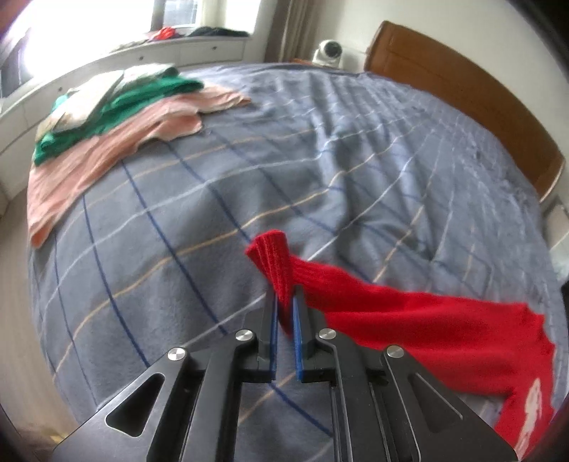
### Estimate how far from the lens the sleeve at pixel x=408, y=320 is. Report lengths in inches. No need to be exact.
Roughly 5 in from the viewpoint.

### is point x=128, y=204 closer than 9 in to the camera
yes

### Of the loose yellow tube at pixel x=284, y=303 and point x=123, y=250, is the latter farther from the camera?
I can't answer that: there isn't a loose yellow tube in the photo.

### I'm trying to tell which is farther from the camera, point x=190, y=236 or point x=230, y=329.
It would be point x=190, y=236.

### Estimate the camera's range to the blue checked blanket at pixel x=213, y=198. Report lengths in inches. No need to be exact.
It's about 6 in away.

